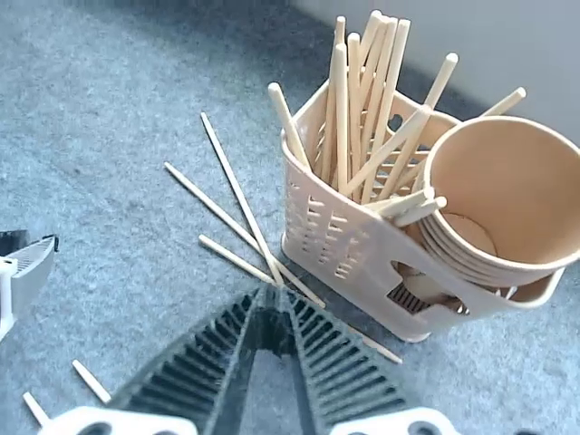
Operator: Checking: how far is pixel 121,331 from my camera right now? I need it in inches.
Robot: Roughly 12.3 inches from the viewpoint.
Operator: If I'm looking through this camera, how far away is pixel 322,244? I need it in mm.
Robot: Its depth is about 274 millimeters.
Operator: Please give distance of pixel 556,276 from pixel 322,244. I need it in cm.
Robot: Approximately 13.5 centimeters.
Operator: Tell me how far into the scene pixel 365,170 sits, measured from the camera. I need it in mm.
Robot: The depth is 232 millimeters.
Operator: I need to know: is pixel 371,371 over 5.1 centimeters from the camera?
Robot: yep
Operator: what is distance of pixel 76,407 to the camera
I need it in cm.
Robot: Close to 29.2 centimeters.
